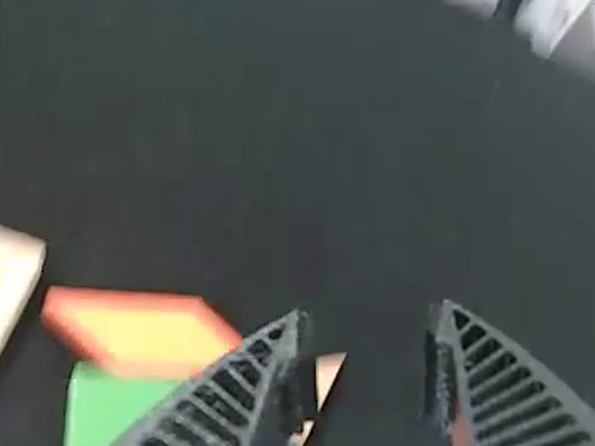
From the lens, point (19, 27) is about 307 mm away.
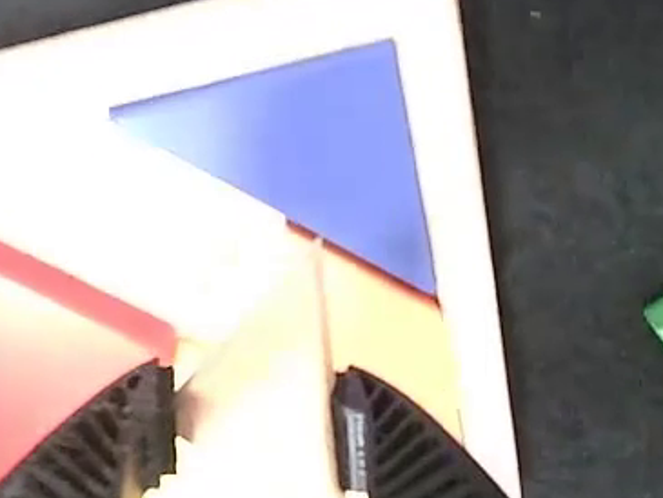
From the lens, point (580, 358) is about 173 mm away.
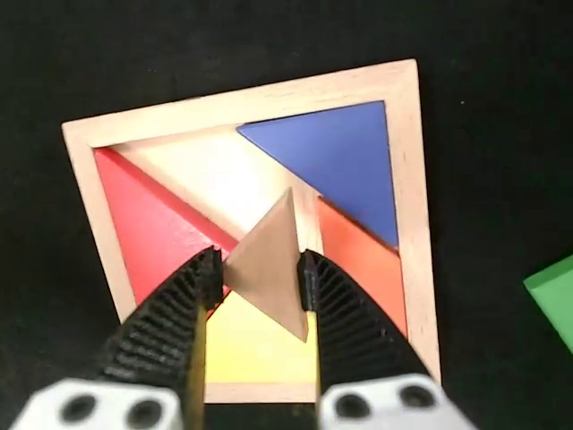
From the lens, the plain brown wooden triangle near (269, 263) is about 121 mm away.
